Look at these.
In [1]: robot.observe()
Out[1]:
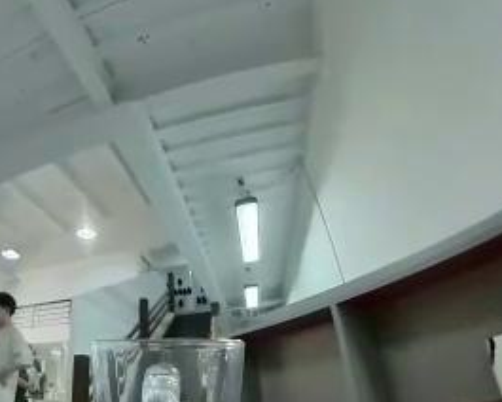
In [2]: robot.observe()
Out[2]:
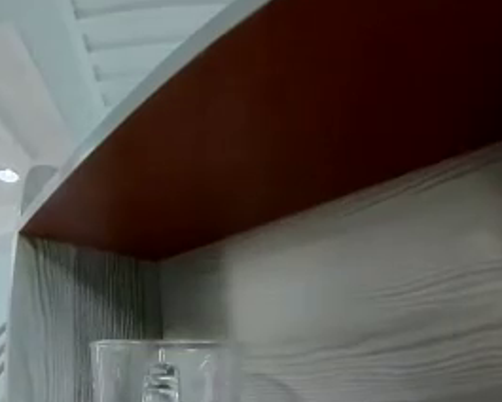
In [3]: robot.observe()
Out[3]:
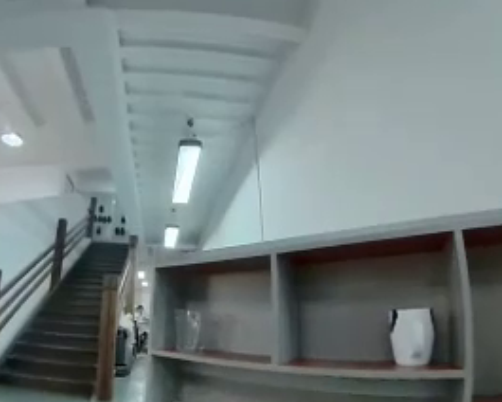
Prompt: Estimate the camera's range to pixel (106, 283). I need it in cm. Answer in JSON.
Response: {"estimate_cm": 257.3}

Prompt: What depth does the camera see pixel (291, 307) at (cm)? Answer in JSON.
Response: {"estimate_cm": 55.7}

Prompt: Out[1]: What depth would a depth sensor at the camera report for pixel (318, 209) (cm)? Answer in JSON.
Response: {"estimate_cm": 237.8}

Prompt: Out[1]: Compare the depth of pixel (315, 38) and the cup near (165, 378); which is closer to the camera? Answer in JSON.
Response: {"estimate": "cup near (165, 378)"}

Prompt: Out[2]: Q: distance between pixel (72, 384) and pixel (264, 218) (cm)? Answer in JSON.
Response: {"estimate_cm": 16.7}

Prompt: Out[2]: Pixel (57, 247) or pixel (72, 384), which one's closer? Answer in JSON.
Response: {"estimate": "pixel (72, 384)"}

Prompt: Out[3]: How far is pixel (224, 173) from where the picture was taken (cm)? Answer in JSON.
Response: {"estimate_cm": 355.6}

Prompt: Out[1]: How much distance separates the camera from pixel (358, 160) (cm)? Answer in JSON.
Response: {"estimate_cm": 154.6}

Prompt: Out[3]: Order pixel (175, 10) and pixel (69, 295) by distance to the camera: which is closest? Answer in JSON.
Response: {"estimate": "pixel (175, 10)"}

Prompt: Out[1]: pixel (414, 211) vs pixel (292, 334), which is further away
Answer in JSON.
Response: {"estimate": "pixel (414, 211)"}

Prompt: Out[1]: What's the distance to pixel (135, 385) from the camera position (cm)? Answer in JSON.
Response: {"estimate_cm": 8.7}

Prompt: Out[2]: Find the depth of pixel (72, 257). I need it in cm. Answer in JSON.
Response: {"estimate_cm": 16.9}

